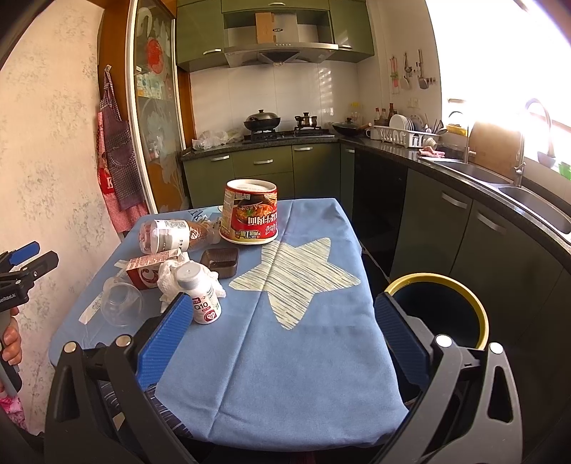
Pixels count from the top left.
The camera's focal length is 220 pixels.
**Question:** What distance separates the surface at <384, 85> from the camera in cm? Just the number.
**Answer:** 144.5

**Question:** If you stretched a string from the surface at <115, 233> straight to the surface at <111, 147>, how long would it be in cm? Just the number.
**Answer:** 50.2

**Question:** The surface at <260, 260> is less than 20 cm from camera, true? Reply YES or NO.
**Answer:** NO

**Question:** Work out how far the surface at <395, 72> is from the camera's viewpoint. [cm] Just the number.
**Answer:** 128.8

